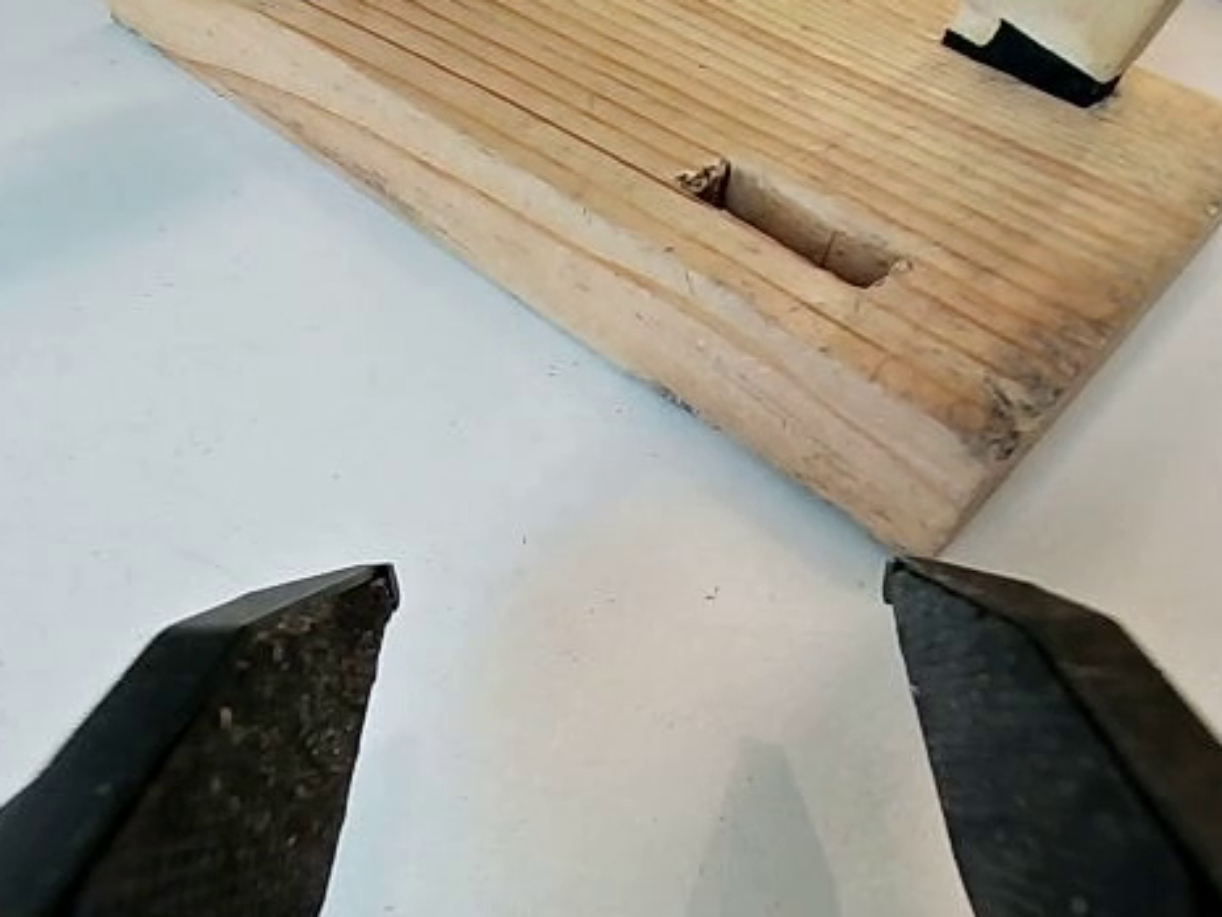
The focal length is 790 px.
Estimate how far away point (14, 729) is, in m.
0.11
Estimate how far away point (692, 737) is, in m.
0.12
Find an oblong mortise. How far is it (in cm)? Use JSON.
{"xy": [779, 206], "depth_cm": 14.9}
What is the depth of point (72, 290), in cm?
16.2
